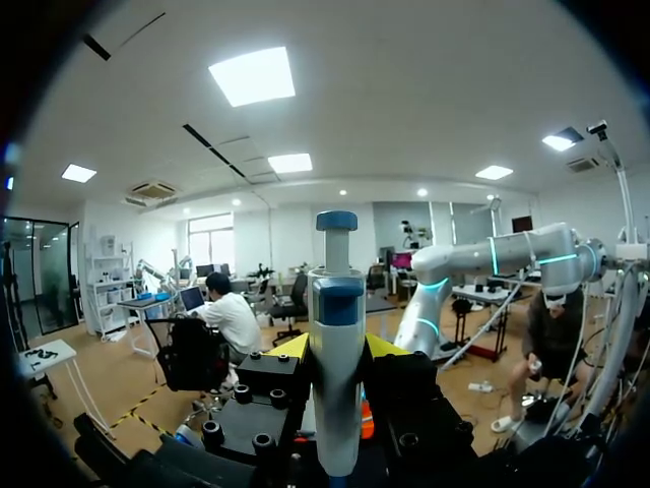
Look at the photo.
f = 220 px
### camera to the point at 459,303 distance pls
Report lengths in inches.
139.4 in

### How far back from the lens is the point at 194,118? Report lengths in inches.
56.8 in

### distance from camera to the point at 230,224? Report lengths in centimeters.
525.2 cm

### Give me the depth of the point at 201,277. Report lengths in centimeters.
499.4 cm

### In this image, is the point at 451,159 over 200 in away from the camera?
No

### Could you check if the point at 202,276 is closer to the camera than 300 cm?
No

